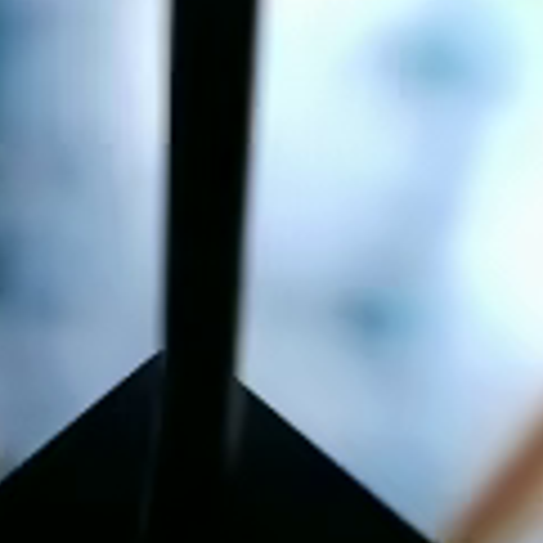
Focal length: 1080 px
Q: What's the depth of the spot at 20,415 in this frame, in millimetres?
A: Around 362 mm.
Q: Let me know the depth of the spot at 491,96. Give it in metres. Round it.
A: Somewhere near 0.29 m.
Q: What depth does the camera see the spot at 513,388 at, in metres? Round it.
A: The spot at 513,388 sits about 0.30 m away.
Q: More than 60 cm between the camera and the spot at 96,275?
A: No
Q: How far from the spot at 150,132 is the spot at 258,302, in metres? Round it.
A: That's roughly 0.06 m.
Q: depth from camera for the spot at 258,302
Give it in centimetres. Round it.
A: The camera is 32 cm from the spot at 258,302.
